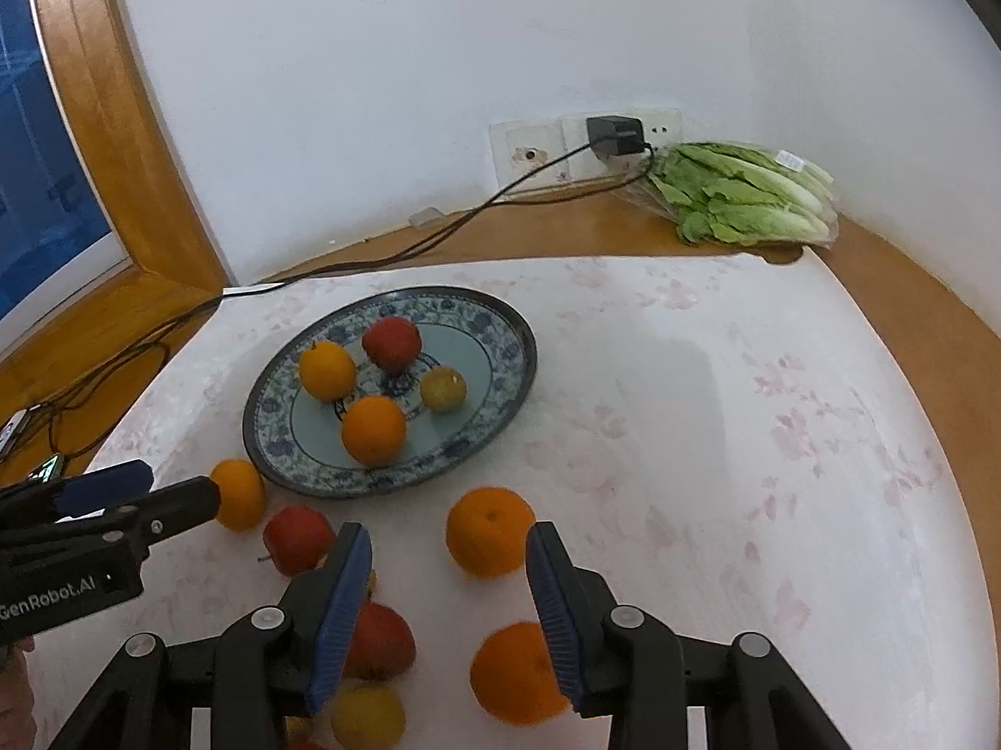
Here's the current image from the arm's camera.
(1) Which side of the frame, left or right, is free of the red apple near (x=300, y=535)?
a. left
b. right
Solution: b
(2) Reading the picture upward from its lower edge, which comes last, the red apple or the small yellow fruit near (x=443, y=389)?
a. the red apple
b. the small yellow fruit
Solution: b
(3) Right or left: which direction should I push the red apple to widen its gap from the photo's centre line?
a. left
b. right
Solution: a
